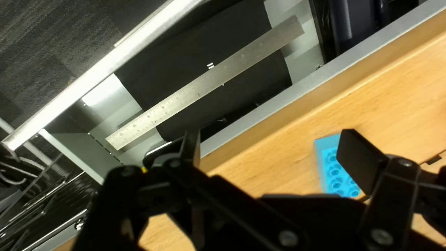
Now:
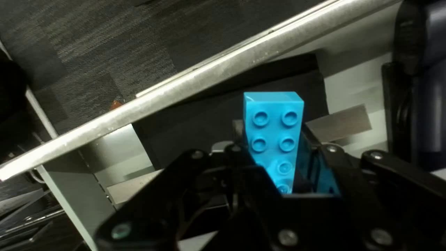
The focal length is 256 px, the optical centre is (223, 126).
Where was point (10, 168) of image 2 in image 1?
[19, 137]
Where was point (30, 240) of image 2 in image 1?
[42, 213]
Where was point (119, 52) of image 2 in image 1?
[58, 30]
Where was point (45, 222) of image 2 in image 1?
[48, 198]
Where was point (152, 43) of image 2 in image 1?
[91, 13]
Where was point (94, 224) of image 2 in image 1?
[103, 171]
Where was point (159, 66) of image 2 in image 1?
[106, 37]
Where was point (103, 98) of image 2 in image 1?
[56, 83]
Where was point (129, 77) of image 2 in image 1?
[77, 55]
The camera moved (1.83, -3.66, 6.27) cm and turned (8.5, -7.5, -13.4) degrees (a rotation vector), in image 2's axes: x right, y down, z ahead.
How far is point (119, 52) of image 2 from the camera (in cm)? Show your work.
Match in image 1: (58, 30)
Lens distortion: small
Without the rotation = (58, 30) rotated by (-8.5, 7.5, 13.4) degrees = (127, 48)
Parallax in x = 127 - 119 = 8 px, too small to triangulate
Depth ≈ 125.7 cm
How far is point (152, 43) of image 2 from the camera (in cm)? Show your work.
Match in image 1: (91, 13)
Lens distortion: small
Without the rotation = (91, 13) rotated by (-8.5, 7.5, 13.4) degrees = (159, 39)
Parallax in x = 159 - 152 = 7 px, too small to triangulate
Depth ≈ 122.2 cm
